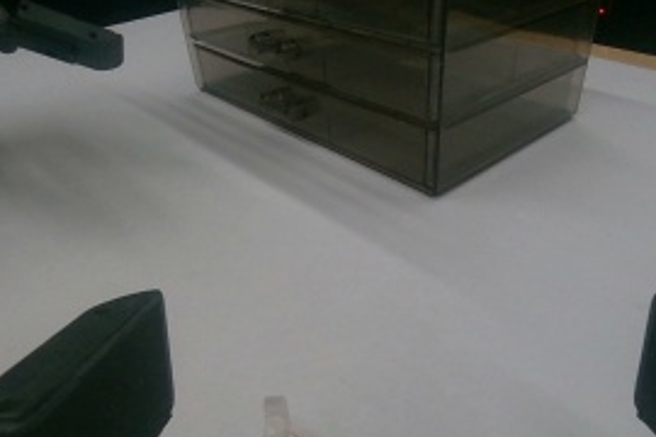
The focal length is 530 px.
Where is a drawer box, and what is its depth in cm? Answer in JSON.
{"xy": [404, 71], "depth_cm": 23.3}
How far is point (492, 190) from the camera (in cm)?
26.3
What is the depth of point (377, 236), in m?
0.236
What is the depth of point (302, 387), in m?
0.172
